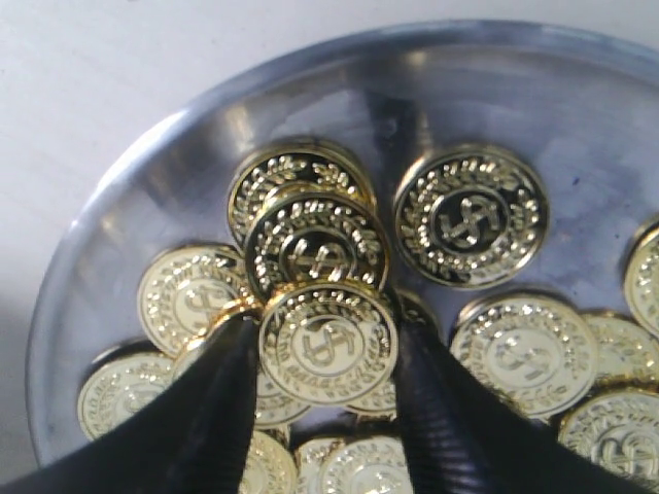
deeper object, the point at (189, 468) vs the point at (543, 360)	the point at (543, 360)
depth reading for the point at (598, 204)	11.2 cm
depth to the point at (431, 159)	11.1 cm
distance between the point at (483, 35) and the point at (543, 360)	7.7 cm
closer: the point at (483, 35) or the point at (454, 348)	the point at (483, 35)
